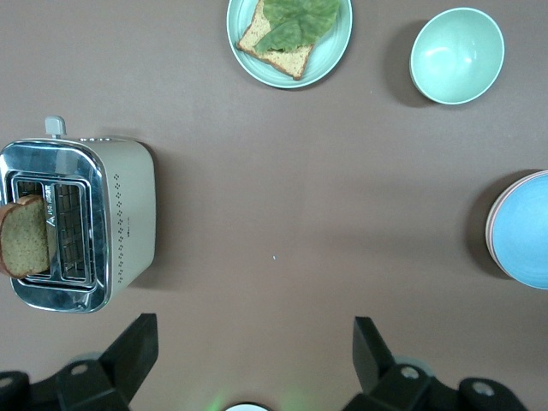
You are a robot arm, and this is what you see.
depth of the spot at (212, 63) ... 0.566 meters
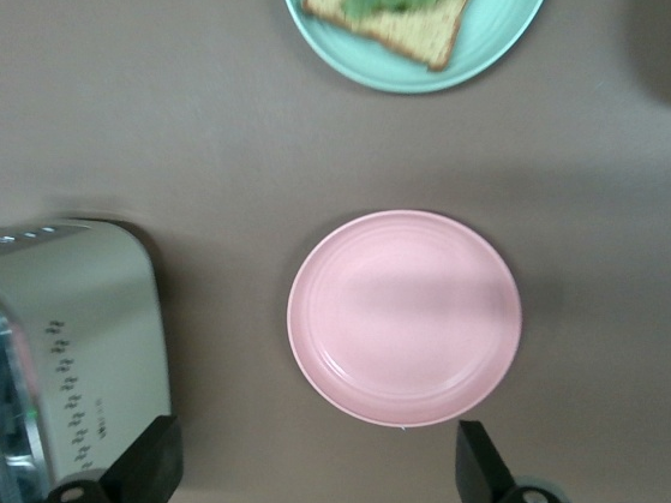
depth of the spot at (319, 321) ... 0.423 meters
